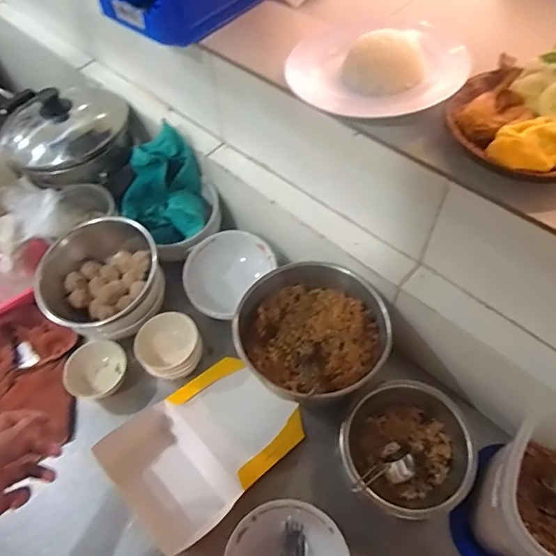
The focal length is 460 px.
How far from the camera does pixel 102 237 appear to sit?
811 mm

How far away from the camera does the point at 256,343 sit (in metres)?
0.69

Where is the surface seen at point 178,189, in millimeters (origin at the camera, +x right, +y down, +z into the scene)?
(-188, -166, 867)

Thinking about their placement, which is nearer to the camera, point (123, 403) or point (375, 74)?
point (375, 74)

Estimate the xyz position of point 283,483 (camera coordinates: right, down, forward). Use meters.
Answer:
(0.007, 0.291, 0.651)

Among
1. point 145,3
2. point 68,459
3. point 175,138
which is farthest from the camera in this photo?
point 175,138

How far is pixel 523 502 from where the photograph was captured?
0.55 meters

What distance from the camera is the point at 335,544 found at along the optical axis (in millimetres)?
579

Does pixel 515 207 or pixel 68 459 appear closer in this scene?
pixel 515 207

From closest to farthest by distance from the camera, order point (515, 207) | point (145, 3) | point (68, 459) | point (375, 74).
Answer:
point (515, 207)
point (375, 74)
point (145, 3)
point (68, 459)

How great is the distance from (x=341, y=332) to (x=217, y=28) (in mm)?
498

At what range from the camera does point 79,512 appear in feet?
2.17

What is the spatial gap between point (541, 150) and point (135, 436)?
0.62 meters

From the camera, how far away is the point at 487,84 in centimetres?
53.9

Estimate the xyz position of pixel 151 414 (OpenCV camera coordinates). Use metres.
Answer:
(-0.188, 0.202, 0.682)

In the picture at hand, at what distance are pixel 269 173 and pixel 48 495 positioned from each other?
0.60m

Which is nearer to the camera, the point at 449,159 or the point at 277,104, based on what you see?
the point at 449,159

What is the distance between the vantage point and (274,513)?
599mm

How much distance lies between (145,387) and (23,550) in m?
0.27

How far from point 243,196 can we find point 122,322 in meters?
0.29

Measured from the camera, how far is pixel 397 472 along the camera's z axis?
625mm

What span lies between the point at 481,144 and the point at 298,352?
0.39m

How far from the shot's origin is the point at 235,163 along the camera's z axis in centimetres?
79.8
